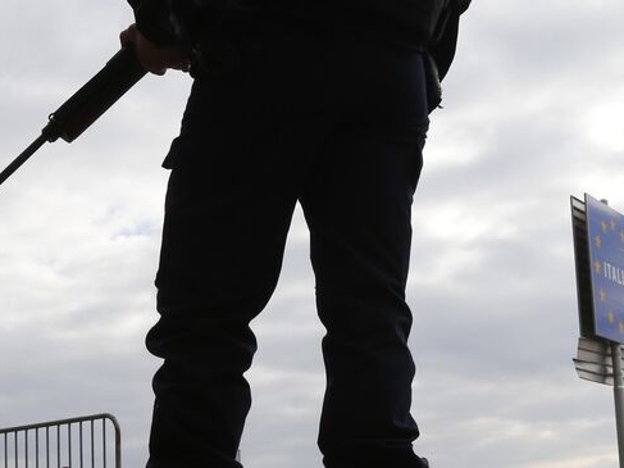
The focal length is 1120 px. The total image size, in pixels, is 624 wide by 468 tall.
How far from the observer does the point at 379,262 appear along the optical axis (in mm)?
2177

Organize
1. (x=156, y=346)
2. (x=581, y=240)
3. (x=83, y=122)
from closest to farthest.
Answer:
(x=156, y=346)
(x=83, y=122)
(x=581, y=240)

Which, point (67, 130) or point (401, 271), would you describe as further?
point (67, 130)

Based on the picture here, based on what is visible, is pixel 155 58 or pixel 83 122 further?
pixel 83 122

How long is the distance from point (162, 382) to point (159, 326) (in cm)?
11

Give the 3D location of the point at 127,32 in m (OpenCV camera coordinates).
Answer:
(-0.40, -0.44, 2.42)

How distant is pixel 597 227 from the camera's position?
15959mm

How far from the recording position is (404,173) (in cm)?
225

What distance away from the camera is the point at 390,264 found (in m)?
2.19

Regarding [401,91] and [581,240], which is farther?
[581,240]

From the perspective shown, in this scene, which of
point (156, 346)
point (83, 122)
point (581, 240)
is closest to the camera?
point (156, 346)

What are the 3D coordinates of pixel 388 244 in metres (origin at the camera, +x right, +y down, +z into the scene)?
(0.15, 0.02, 2.19)

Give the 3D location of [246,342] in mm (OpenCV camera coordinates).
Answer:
(-124, 207, 2118)

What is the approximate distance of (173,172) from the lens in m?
2.17

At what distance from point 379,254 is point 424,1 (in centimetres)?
52

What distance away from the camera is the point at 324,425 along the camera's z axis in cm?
215

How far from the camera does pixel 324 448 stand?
7.06ft

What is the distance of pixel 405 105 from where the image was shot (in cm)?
223

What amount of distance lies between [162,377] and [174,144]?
46 centimetres

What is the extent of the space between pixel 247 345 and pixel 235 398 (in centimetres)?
10

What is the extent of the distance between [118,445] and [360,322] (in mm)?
6727

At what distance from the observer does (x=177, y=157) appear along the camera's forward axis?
7.07 ft

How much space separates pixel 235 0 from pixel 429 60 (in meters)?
0.52
